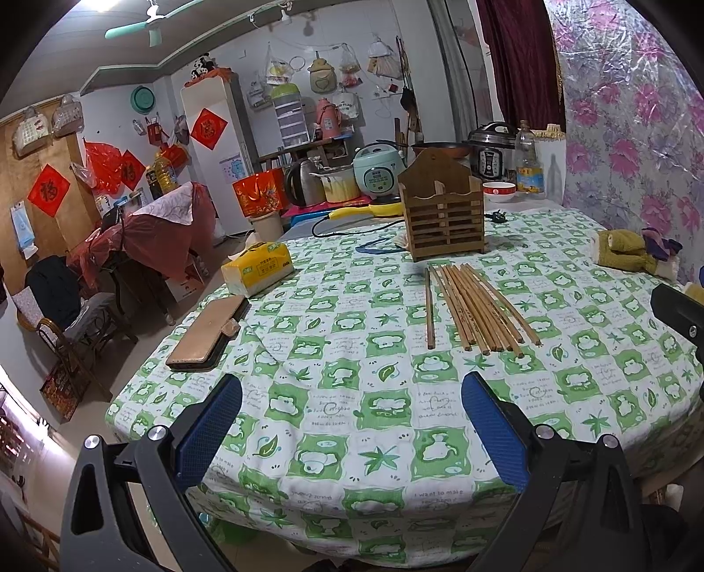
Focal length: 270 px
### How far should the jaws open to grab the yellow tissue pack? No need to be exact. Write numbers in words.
Three inches.

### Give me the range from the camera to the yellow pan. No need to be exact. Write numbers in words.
Thirty-one inches.

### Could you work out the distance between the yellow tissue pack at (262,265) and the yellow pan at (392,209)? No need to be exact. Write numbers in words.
Nineteen inches.

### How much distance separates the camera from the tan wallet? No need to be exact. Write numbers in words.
Thirteen inches.

